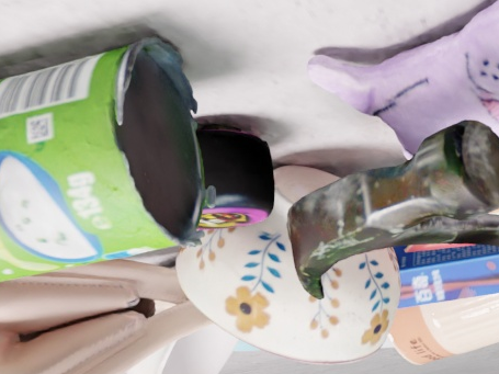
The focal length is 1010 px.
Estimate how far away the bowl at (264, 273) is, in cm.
49.5
